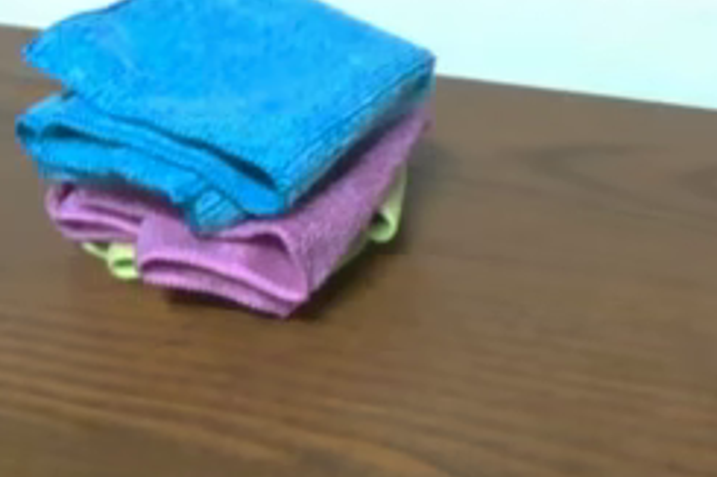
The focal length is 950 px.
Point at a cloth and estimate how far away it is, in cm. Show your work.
Location: (232, 83)
Edges: (42, 34), (353, 146)
Apparent size = √((353 − 42)² + (146 − 34)²) = 331 px
Physical size ≈ 13.0 cm
Distance = focal length × physical size / apparent size = 950 × 13.0 / 331 = 37.3 cm
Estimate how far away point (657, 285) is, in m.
0.44
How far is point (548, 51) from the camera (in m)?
0.61
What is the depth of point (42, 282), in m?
0.40
